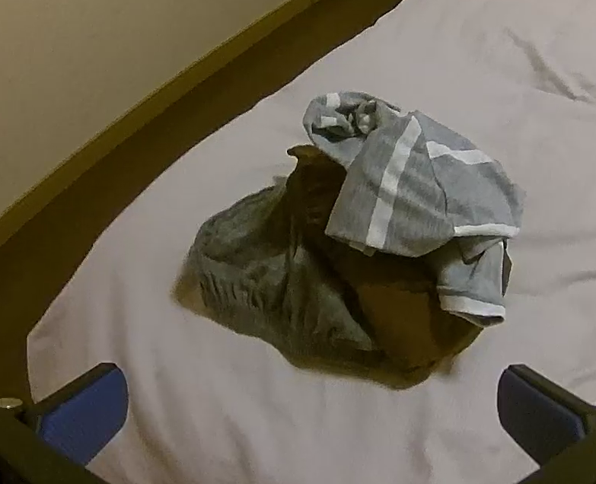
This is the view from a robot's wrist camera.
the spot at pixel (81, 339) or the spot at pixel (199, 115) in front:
The spot at pixel (81, 339)
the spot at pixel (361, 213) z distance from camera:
463 millimetres
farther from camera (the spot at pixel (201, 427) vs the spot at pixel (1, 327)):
The spot at pixel (1, 327)
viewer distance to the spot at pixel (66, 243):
2026 millimetres
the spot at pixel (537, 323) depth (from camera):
536 millimetres
